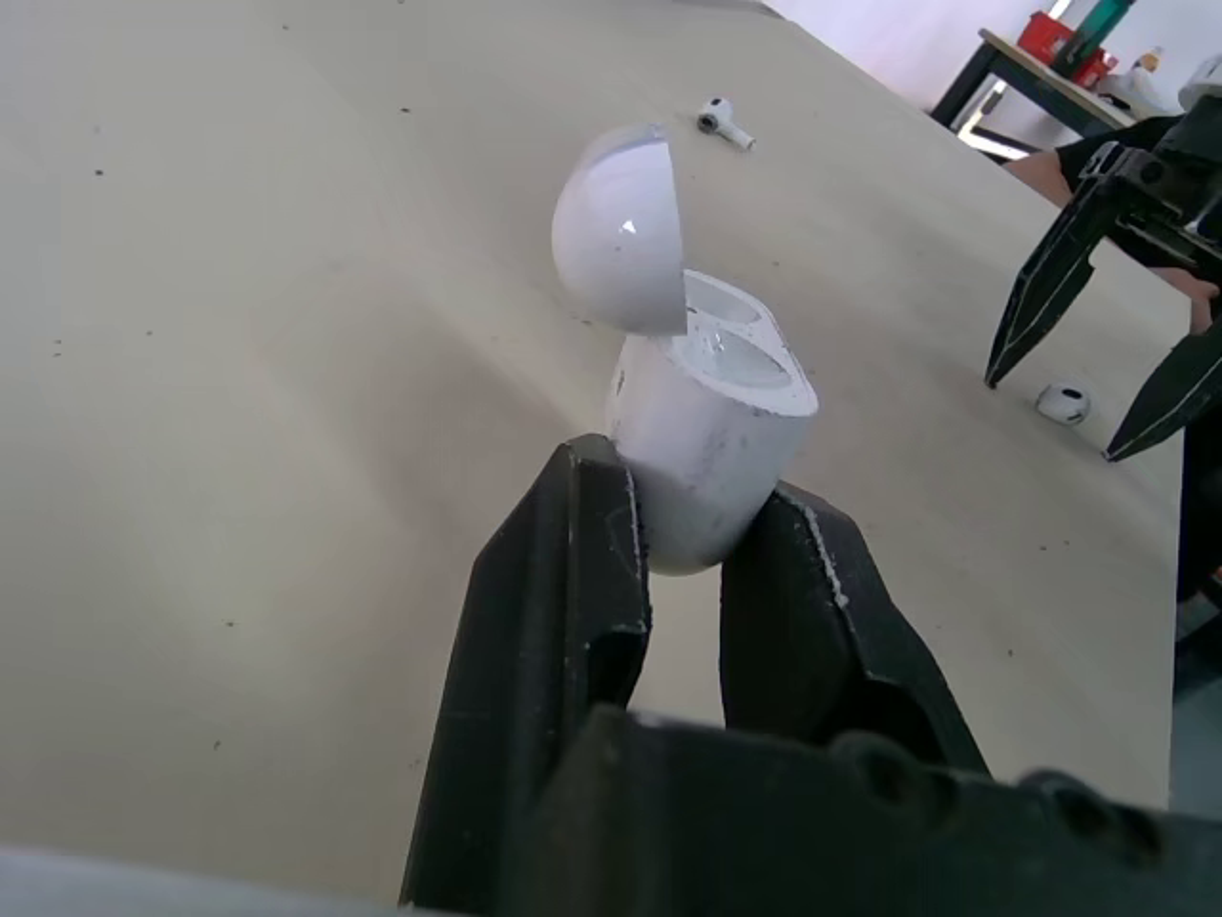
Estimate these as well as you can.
If the true camera distance of the lid were mistakenly recorded as the distance of the white stemmed earbud at (715, 119), would the recorded value for the white stemmed earbud at (715, 119) be too low or too high?
1) too high 2) too low
2) too low

Would the lid need a longer hook than the white stemmed earbud at (715, 119) to pull it in to the camera?
1) yes 2) no
2) no

